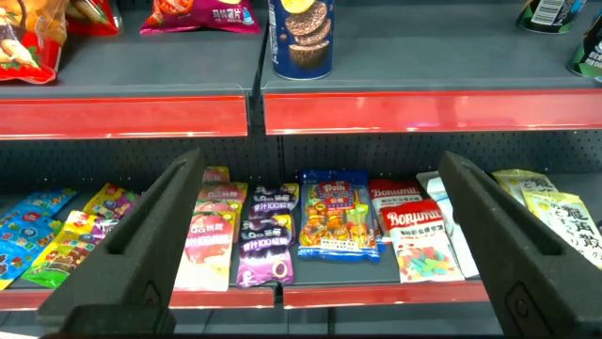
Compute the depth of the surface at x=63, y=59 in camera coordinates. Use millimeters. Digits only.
370
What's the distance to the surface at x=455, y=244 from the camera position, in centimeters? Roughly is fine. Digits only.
64
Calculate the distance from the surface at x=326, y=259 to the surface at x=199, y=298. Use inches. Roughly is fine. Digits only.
10
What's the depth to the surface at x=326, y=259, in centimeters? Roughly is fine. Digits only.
62
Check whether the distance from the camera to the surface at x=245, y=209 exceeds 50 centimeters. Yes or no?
Yes
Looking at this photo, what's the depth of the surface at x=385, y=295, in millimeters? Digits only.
598
